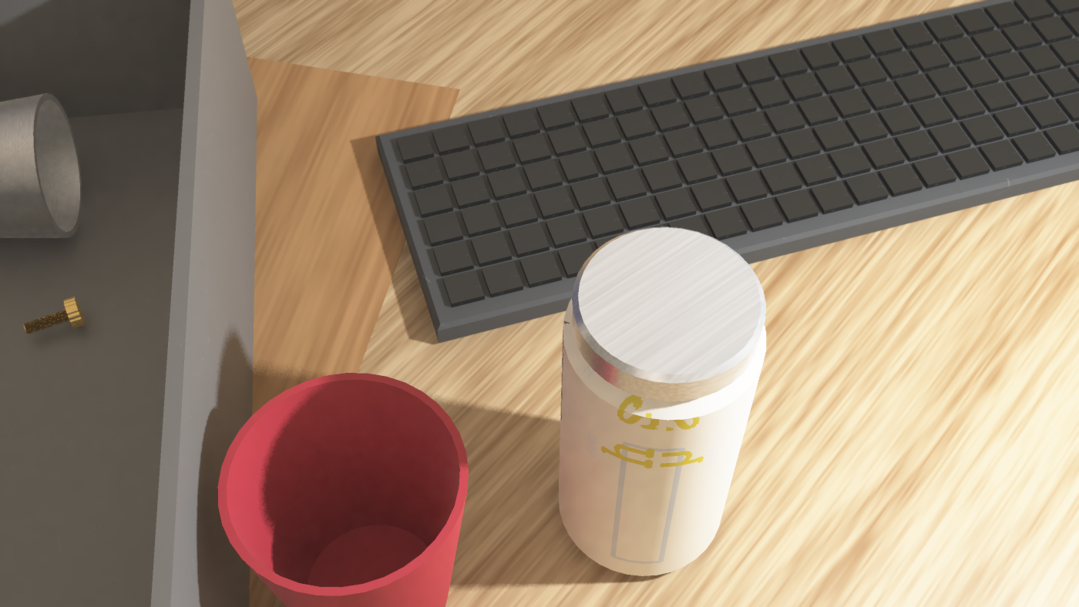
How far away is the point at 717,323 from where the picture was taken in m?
0.396

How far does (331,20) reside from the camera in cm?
70.8

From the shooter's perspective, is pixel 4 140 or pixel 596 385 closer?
pixel 596 385

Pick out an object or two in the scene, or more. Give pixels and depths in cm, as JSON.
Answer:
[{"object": "keyboard", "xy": [739, 154], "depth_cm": 62.2}, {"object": "cup", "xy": [347, 494], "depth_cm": 49.5}]

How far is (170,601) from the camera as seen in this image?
37.2 centimetres

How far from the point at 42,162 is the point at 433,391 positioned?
0.240 m

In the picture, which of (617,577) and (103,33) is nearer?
(617,577)

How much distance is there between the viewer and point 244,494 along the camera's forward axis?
43.7 centimetres

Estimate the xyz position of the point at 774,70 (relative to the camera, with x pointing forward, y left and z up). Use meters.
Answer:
(0.662, -0.128, 0.127)

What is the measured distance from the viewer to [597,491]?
454 mm

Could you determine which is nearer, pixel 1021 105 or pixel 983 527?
pixel 983 527

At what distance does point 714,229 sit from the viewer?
592 millimetres

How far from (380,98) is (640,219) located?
0.564 feet

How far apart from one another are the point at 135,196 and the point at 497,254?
194mm

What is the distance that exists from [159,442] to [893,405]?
330 mm

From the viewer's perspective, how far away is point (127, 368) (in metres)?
0.562

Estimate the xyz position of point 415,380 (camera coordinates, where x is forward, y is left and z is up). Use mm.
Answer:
(562, 58, -36)

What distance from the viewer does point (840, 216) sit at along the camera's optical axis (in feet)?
1.972
